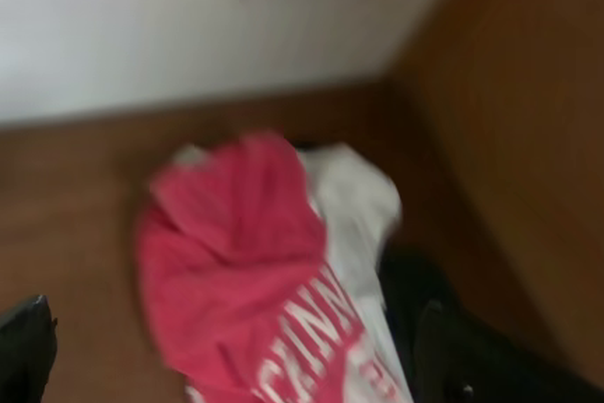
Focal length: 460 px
Depth-wise, along the approach, the crumpled T-shirt at (239, 269) lies in front of the fingers by 7.1 inches.
